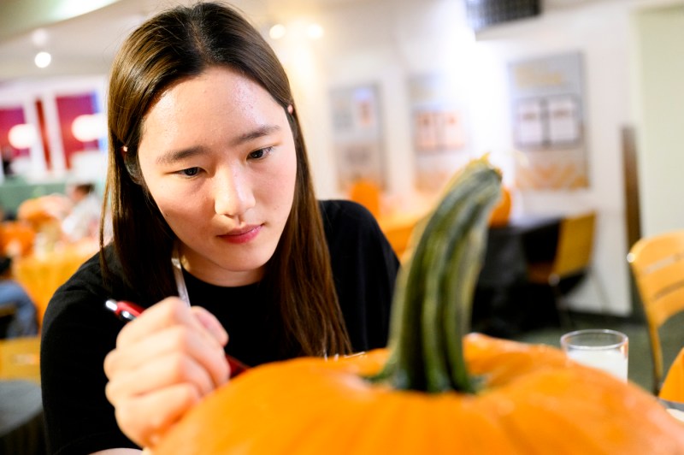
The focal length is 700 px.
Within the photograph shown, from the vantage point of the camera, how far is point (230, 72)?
0.90 metres

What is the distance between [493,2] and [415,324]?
225 inches

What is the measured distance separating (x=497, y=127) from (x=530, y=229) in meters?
1.23

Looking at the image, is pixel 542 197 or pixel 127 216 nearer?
pixel 127 216

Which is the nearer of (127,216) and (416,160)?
(127,216)

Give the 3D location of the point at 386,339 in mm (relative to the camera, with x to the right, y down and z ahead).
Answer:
(84, 215, 1331)

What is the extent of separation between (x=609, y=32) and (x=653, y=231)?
1.58 metres

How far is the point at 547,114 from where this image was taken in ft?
19.0

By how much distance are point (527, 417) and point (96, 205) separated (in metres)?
7.50

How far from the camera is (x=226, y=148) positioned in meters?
0.81

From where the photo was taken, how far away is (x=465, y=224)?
398 mm

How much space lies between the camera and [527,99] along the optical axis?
233 inches

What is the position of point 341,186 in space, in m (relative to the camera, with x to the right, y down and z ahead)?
(0.00, -0.46, 7.88)

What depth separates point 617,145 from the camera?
5418 mm

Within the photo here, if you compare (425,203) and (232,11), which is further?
(425,203)

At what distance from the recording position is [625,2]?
5.16 metres

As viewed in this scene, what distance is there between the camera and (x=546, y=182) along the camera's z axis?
593cm

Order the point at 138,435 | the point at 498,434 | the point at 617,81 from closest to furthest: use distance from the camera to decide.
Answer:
the point at 498,434 < the point at 138,435 < the point at 617,81

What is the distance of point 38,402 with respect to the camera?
2.36 m

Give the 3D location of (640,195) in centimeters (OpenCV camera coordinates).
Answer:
(229, -25, 535)

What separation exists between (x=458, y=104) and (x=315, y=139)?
1932 mm

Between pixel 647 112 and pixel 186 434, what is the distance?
563 cm

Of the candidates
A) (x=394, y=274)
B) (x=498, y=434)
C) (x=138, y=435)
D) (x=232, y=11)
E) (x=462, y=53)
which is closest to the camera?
(x=498, y=434)
